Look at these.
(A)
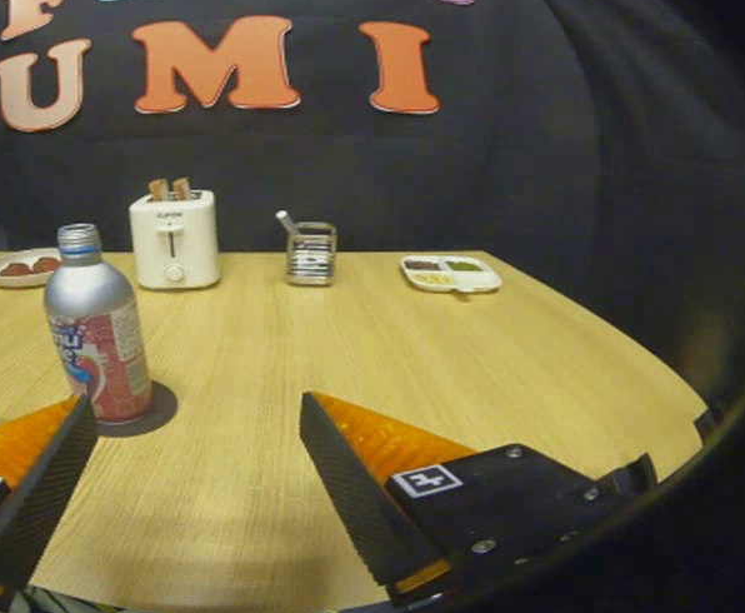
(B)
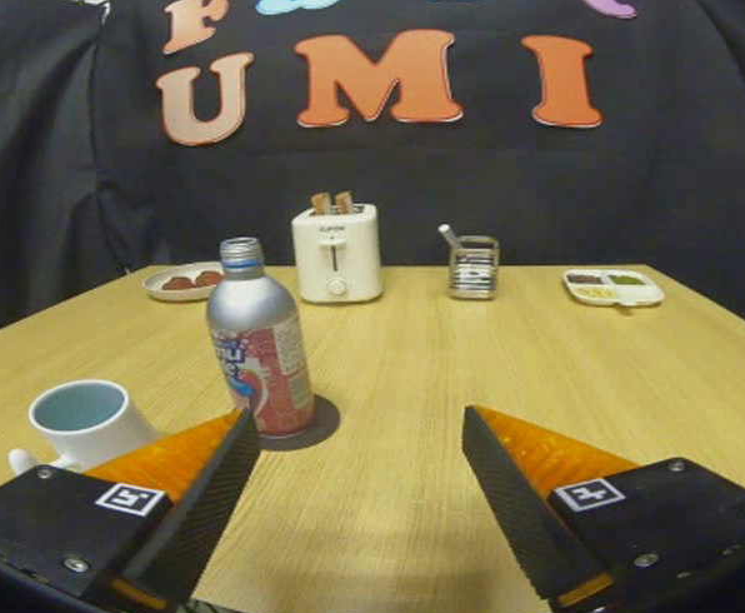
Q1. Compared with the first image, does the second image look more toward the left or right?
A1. Left

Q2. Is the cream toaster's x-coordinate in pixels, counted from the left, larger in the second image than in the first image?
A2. Yes

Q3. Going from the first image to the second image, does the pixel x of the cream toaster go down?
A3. No

